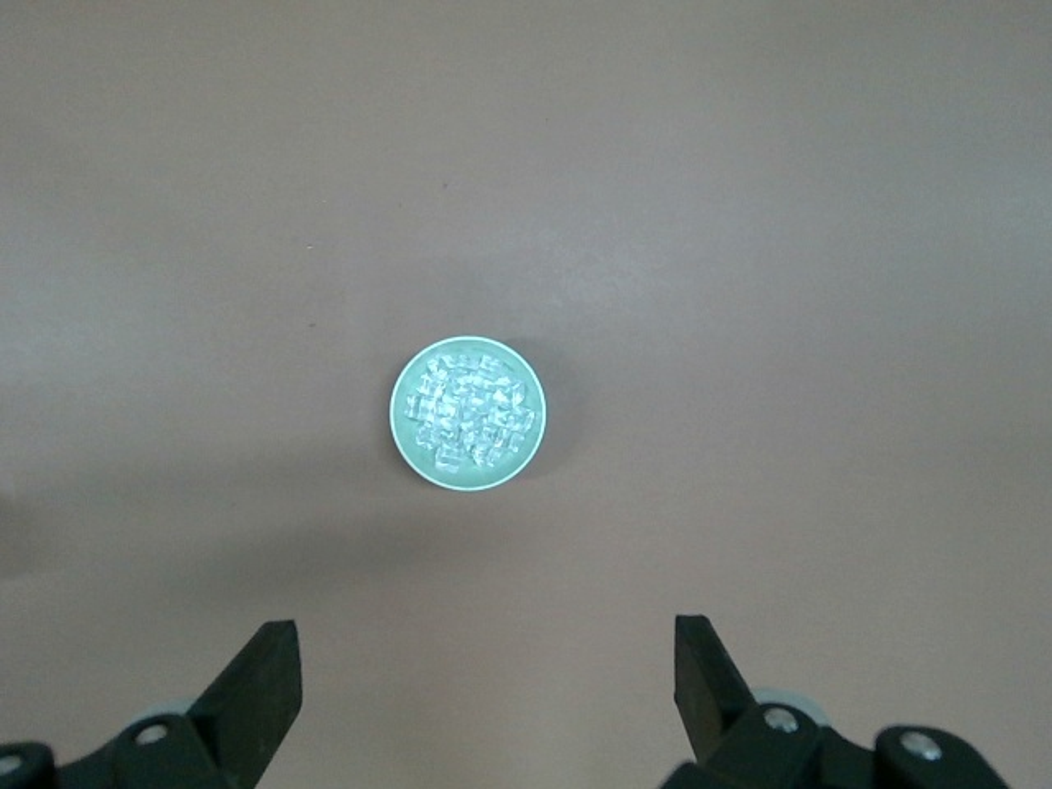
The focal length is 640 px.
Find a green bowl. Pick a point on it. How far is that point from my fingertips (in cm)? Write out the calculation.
Where the fingertips would meet: at (487, 628), depth ≈ 16.4 cm
Green bowl: at (472, 475), depth ≈ 57.6 cm
Ahead = object depth - fingertip depth = 57.6 - 16.4 = 41.2 cm
Right of the fingertips ≈ -4.1 cm
Down from the fingertips ≈ 1.1 cm
Distance = √(ahead² + right² + down²) = √(41.2² + (-4.1)² + 1.1²) = 41.4 cm
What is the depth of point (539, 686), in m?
0.629
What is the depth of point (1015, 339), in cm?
62.7
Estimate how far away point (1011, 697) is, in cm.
66.2
